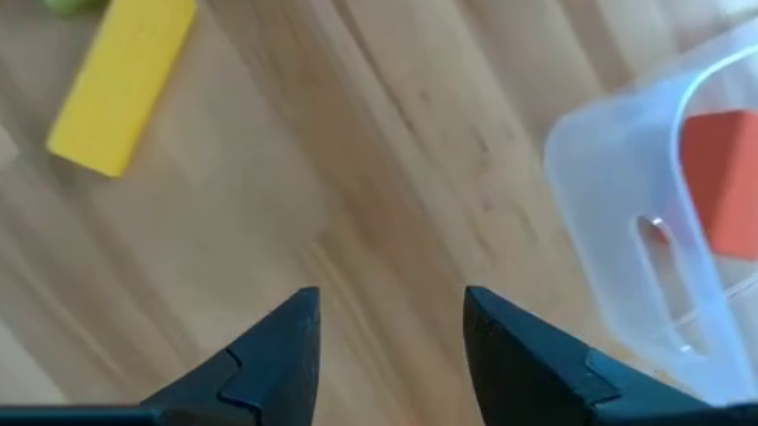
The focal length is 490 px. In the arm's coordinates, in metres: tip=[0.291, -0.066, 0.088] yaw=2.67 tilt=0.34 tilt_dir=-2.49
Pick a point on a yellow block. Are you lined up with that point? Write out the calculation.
Yellow block: pixel (141, 35)
Going straight down, the gripper lands at: (339, 253)
Offset right in the image ≈ -0.076 m
Offset up in the image ≈ 0.083 m
Image right, in the arm's axes = (cos(yaw), sin(yaw)) = (cos(2.67), sin(2.67)) = (-0.891, 0.454)
Image up, in the arm's axes = (-sin(yaw), cos(yaw)) = (-0.454, -0.891)
Move = offset right * image right + offset up * image up = -0.076 * (-0.891, 0.454) + 0.083 * (-0.454, -0.891) = (0.030, -0.108) m
Goal = tip + move = (0.291, -0.066) + (0.030, -0.108) = (0.321, -0.174) m
Distance to move = sqrt(0.030^2 + (-0.108)^2) = 0.112 m
Lined up (within 0.02 m)? 0.112 >= 0.02, so no
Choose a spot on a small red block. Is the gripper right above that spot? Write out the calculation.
Small red block: pixel (737, 144)
Going straight down, the gripper lands at: (339, 253)
Offset right in the image ≈ 0.166 m
Offset up in the image ≈ 0.047 m
Image right, in the arm's axes = (cos(yaw), sin(yaw)) = (cos(2.67), sin(2.67)) = (-0.891, 0.454)
Image up, in the arm's axes = (-sin(yaw), cos(yaw)) = (-0.454, -0.891)
Move = offset right * image right + offset up * image up = 0.166 * (-0.891, 0.454) + 0.047 * (-0.454, -0.891) = (-0.169, 0.033) m
Goal = tip + move = (0.291, -0.066) + (-0.169, 0.033) = (0.122, -0.033) m
Distance to move = sqrt((-0.169)^2 + 0.033^2) = 0.172 m
Lined up (within 0.02 m)? 0.172 >= 0.02, so no
